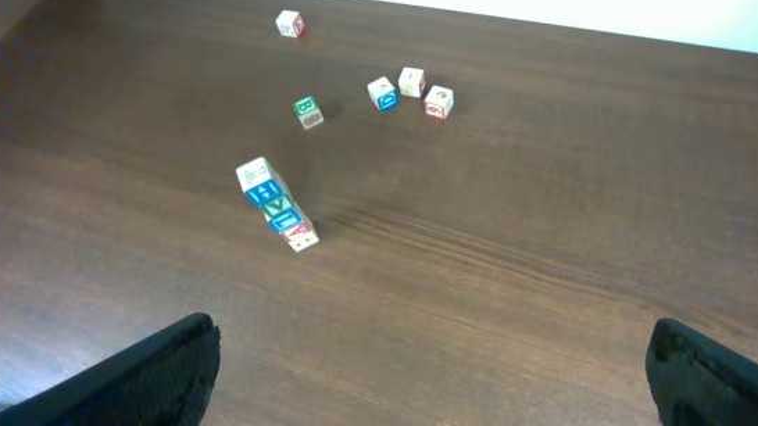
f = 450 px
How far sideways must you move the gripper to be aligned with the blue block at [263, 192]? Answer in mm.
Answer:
left by 166
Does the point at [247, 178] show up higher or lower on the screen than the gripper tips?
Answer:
higher
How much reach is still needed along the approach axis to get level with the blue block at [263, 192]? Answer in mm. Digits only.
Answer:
319
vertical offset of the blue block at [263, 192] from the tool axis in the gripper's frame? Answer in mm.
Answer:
down by 126
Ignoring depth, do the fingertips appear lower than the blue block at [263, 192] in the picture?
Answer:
yes
